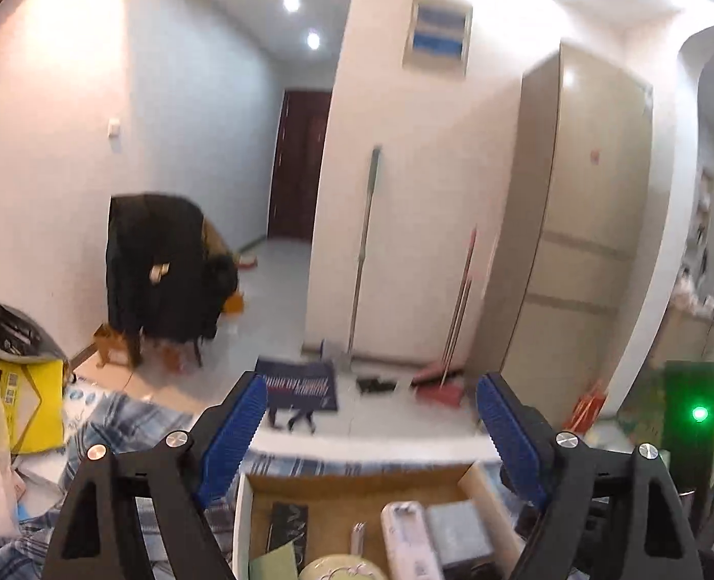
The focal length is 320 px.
Question: Guess how far the point at x=395, y=270 is from the lens.
A: 1.58 m
B: 0.95 m
Answer: A

Question: Guess how far the point at x=364, y=402 is from the lens.
A: 0.91 m
B: 3.83 m
C: 1.47 m
D: 2.37 m
Answer: C

Question: Guess how far the point at x=256, y=47 is from the lens.
A: 1.27 m
B: 2.49 m
Answer: B

Question: Guess how far the point at x=118, y=161 is from the lens.
A: 1.35 m
B: 3.92 m
C: 2.30 m
Answer: A

Question: Guess how far the point at x=294, y=221 is from the lens.
A: 1.33 m
B: 2.86 m
C: 4.18 m
D: 1.95 m
Answer: C

Question: Guess how far the point at x=155, y=459 is from the lens.
A: 0.07 m
B: 0.03 m
C: 0.04 m
Answer: A

Question: Would you say the point at x=463, y=63 lies more than 0.5 m from where the camera is?
A: No
B: Yes
Answer: B

